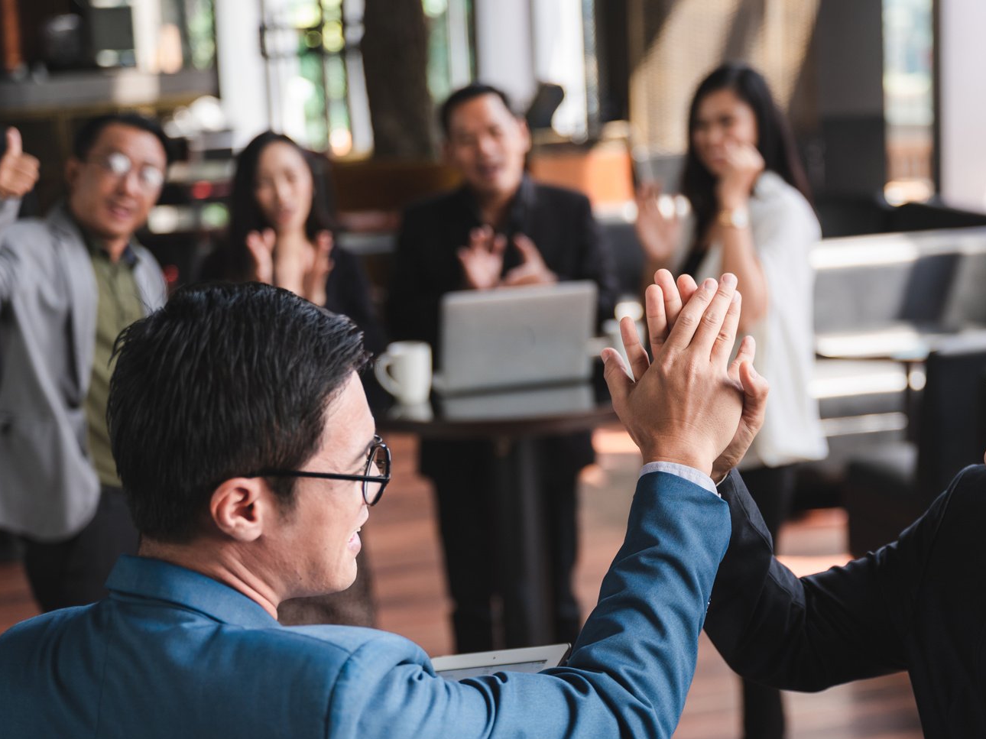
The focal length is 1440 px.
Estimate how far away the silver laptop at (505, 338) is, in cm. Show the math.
Edges: (440, 341), (594, 328)
Actual size ≈ 31.4 cm
Size in the image = √((594 − 440)² + (341 − 328)²) = 155 px
Distance = focal length × actual size / size in the image = 1440 × 31.4 / 155 = 291.7 cm
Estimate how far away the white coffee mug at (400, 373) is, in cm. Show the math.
Edges: (405, 341), (405, 405)
Actual size ≈ 12.6 cm
Size in the image = 405 − 341 = 64 px
Distance = focal length × actual size / size in the image = 1440 × 12.6 / 64 = 283.5 cm
